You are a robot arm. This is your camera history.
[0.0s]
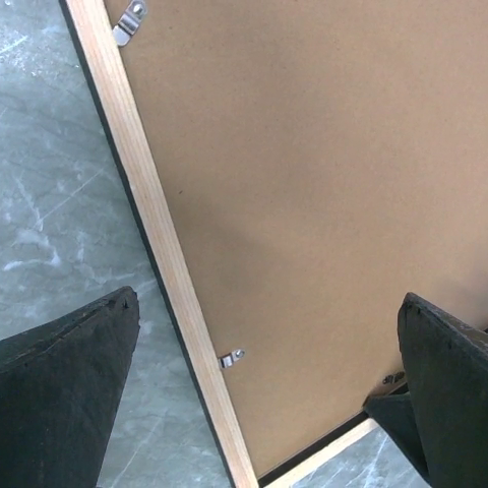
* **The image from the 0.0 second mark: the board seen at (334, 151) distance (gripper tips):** 0.15 meters.
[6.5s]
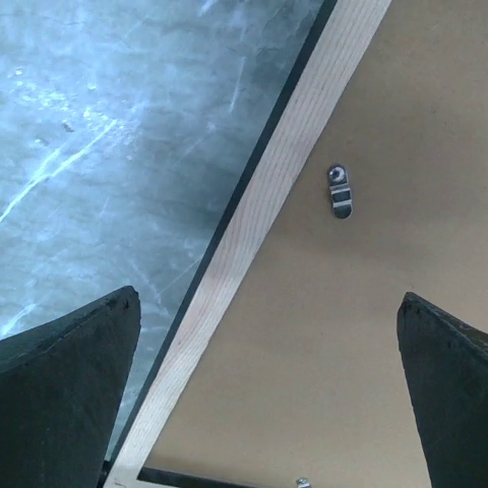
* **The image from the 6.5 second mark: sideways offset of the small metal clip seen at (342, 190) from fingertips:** 0.03 meters to the right.
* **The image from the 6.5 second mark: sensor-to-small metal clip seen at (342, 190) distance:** 0.18 meters.
